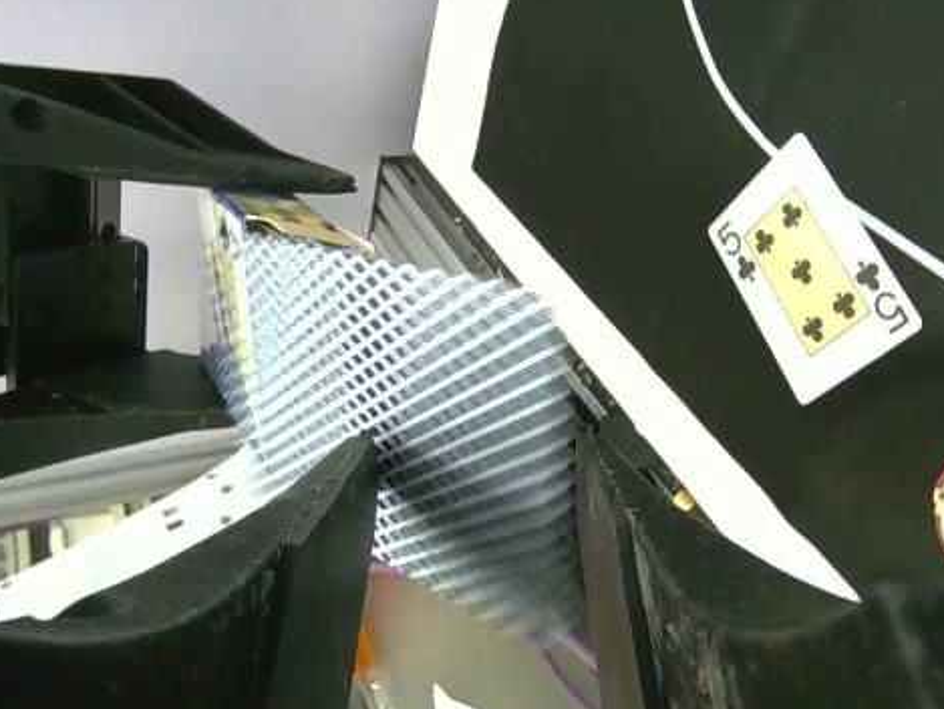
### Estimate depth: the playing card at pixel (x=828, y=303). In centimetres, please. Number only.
29.7

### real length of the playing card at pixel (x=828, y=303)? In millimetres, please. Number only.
86

